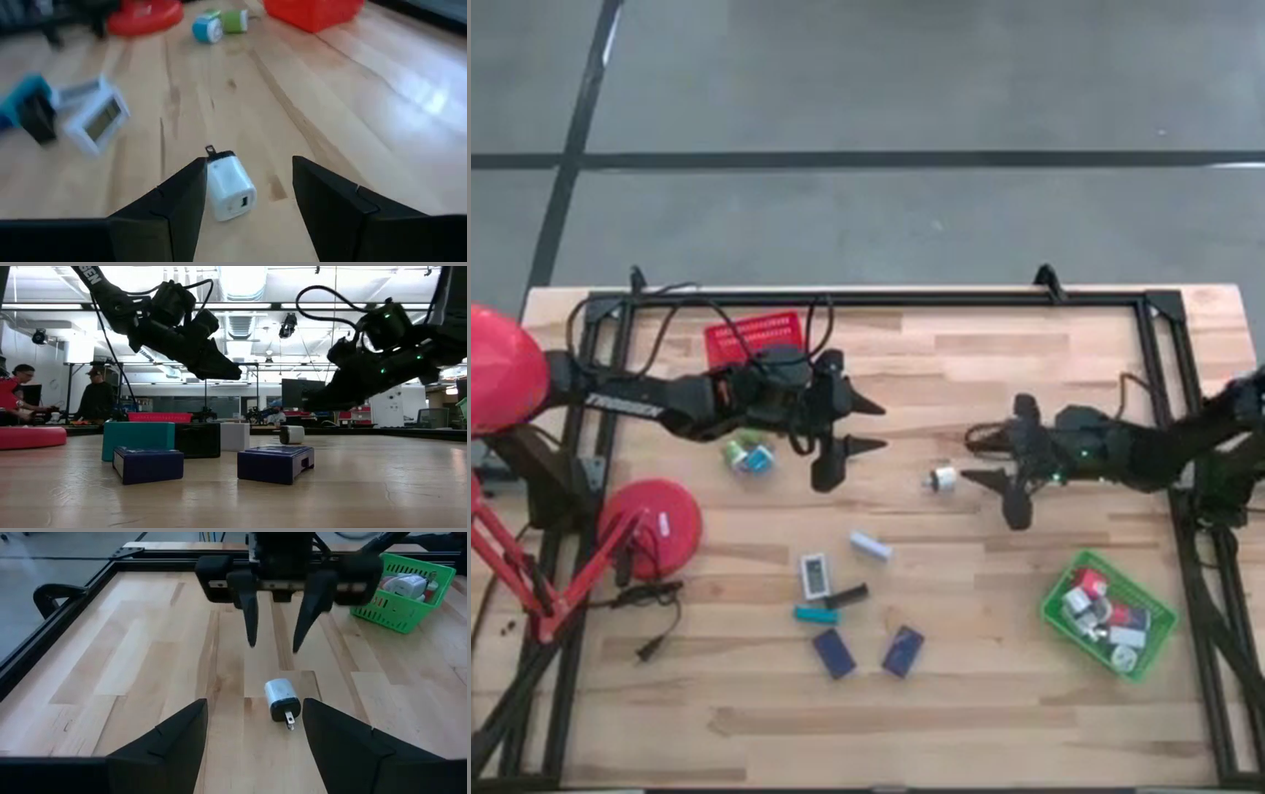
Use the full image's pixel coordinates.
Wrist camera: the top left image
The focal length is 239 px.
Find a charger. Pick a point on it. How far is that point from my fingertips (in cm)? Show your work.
Where the fingertips would meet: pixel (255, 169), depth ≈ 10.9 cm
Charger: pixel (230, 185), depth ≈ 14.4 cm
Forward = object depth − fingertip depth = 14.4 − 10.9 = 3.5 cm
Right of the fingertips ≈ -1.2 cm
Down from the fingertips ≈ 1.6 cm
Total distance = √(forward² + right² + down²) = √(3.5² + (-1.2)² + 1.6²) = 4.0 cm
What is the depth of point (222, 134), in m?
0.22
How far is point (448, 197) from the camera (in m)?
0.15
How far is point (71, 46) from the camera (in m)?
0.43
